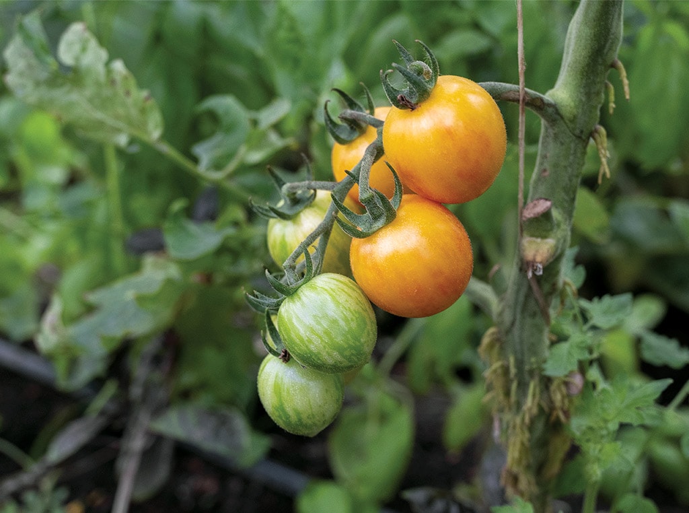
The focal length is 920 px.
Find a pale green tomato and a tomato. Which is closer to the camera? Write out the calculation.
Pale green tomato: pixel (303, 228), depth ≈ 27.4 cm
Tomato: pixel (447, 141), depth ≈ 24.0 cm
Depths: 24.0 < 27.4
Answer: tomato
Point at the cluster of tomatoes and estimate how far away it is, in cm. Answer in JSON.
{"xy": [388, 256], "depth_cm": 24.6}
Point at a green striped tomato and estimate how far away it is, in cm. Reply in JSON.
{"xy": [328, 324], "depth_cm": 24.5}
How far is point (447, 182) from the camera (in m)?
0.246
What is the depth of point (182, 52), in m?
0.518
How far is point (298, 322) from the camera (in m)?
0.247
